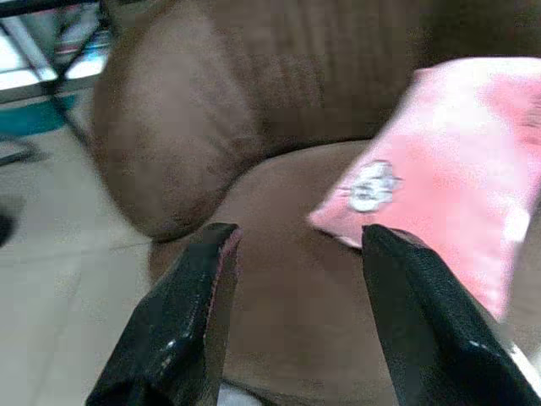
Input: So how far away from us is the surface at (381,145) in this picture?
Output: 510 millimetres.
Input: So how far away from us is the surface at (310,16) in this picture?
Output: 644 millimetres.
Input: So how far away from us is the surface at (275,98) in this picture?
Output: 699 millimetres.
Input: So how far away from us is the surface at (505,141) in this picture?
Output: 455 millimetres.
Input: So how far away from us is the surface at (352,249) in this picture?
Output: 555 millimetres.
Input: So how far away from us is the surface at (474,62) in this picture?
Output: 517 millimetres.
